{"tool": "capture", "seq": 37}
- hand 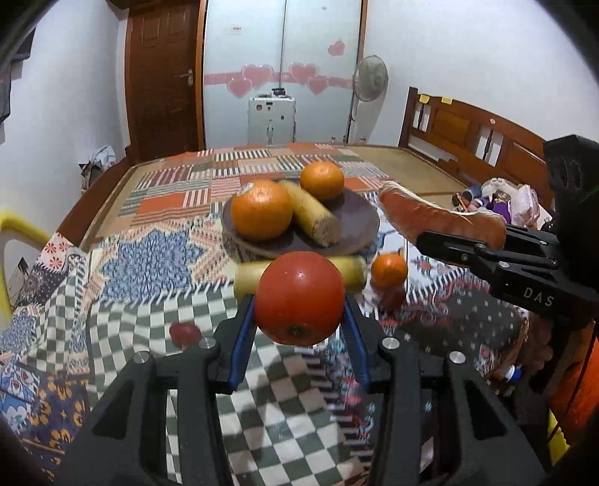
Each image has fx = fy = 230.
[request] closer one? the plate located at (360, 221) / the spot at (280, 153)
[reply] plate located at (360, 221)
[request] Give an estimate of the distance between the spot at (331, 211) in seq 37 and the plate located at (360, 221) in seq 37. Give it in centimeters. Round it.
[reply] 5
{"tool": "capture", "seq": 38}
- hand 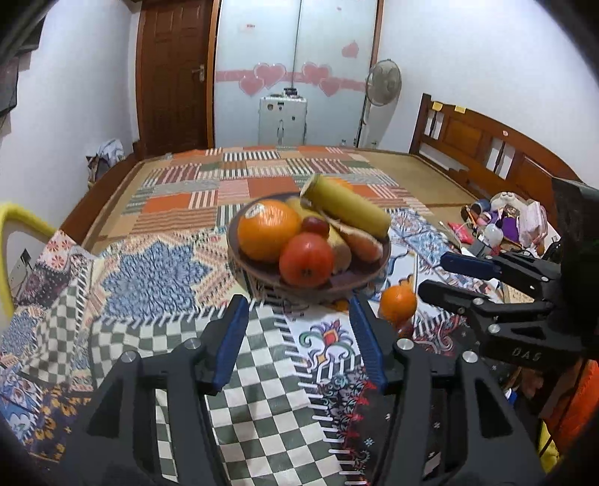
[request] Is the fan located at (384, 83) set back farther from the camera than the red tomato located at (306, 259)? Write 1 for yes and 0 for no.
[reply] 1
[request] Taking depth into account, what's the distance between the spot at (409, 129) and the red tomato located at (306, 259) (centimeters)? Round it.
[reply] 190
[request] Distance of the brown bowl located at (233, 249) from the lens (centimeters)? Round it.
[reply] 23
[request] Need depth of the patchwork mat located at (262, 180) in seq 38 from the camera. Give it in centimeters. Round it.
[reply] 87
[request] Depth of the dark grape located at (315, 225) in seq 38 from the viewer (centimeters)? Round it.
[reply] 22
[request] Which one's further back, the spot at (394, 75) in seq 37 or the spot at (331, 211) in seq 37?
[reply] spot at (394, 75) in seq 37
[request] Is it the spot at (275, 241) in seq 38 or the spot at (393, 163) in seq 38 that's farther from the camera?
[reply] spot at (393, 163) in seq 38
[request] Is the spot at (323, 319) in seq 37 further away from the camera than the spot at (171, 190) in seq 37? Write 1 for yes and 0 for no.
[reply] 0
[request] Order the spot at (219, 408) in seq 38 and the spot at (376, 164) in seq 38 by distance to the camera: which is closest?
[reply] spot at (219, 408) in seq 38
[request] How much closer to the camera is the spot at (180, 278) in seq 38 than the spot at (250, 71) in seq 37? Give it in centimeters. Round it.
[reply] 135
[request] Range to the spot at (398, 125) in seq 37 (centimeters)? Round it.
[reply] 160
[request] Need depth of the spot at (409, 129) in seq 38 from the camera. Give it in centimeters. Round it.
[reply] 158
